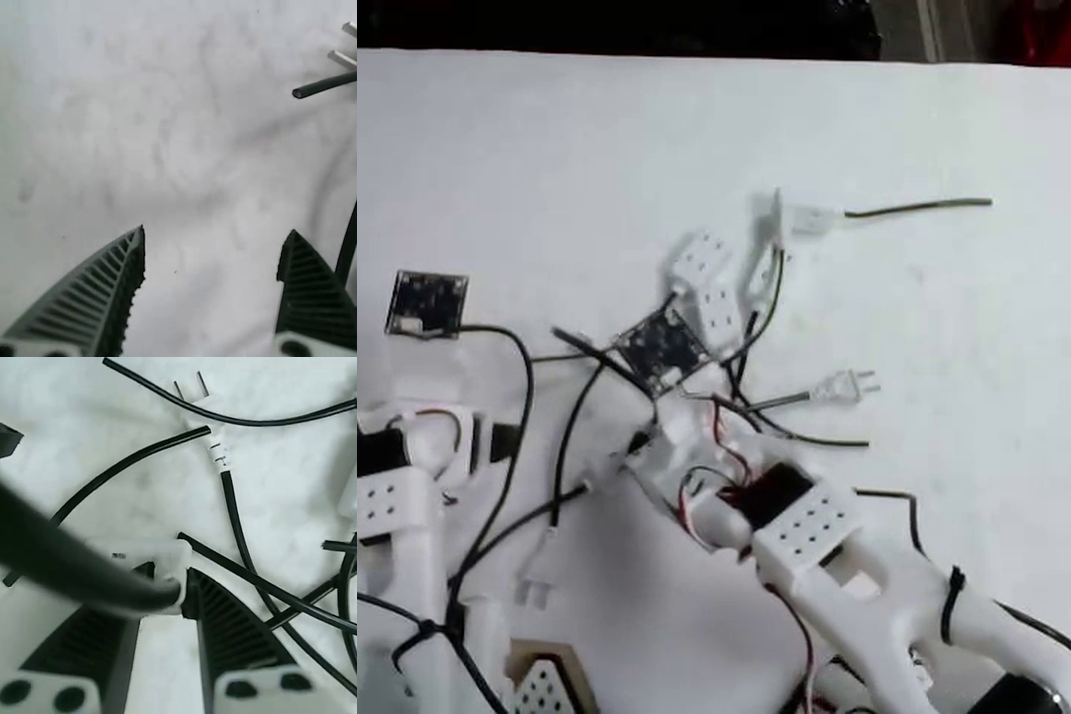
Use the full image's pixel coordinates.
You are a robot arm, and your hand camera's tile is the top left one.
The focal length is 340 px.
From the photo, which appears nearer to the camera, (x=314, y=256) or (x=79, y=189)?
(x=314, y=256)

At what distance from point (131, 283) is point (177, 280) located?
0.154ft

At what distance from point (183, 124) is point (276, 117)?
0.038 meters

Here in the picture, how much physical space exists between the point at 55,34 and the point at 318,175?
0.126 metres

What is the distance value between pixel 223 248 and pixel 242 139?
0.153ft

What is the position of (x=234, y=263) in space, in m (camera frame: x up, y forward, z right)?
(-0.036, 0.146, 0.024)

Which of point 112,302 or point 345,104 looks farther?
point 345,104

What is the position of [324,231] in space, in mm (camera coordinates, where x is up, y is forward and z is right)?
(-22, 144, 60)

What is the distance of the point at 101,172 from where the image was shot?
146mm

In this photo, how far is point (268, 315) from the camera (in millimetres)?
147

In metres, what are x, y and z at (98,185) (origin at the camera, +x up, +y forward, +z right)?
(-0.003, 0.147, -0.035)

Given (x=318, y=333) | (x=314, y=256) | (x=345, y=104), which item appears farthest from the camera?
(x=345, y=104)

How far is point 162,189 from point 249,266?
0.161 feet

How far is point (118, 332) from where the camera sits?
0.288 feet

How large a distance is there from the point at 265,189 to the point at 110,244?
0.069m

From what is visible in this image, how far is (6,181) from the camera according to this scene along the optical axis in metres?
0.149

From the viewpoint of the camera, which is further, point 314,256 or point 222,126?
point 222,126

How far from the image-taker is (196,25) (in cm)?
14.0

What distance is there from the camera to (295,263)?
0.101m

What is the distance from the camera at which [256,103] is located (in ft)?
0.462

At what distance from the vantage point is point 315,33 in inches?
5.43

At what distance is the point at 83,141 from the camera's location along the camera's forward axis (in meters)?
0.146

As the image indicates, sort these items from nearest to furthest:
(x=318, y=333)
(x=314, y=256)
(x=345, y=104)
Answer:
(x=318, y=333) → (x=314, y=256) → (x=345, y=104)
